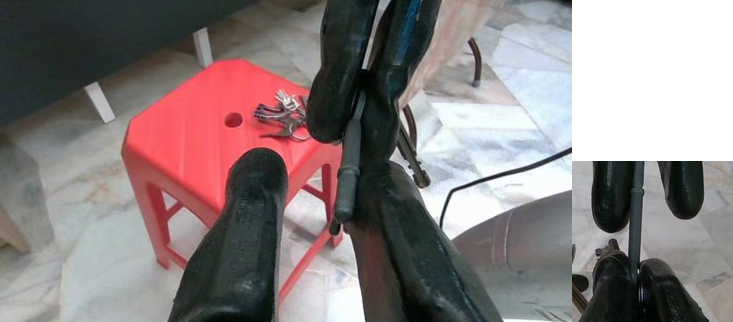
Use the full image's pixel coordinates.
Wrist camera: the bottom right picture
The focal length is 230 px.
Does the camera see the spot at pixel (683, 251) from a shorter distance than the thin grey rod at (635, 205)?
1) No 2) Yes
1
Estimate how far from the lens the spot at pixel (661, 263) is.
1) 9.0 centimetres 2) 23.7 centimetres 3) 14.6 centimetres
1
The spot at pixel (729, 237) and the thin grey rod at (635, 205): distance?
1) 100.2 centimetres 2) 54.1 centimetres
1
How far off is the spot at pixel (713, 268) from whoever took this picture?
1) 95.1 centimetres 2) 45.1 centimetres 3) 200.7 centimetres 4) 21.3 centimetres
1
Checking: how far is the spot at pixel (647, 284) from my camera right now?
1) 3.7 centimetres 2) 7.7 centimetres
2
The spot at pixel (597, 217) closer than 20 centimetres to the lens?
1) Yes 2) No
1
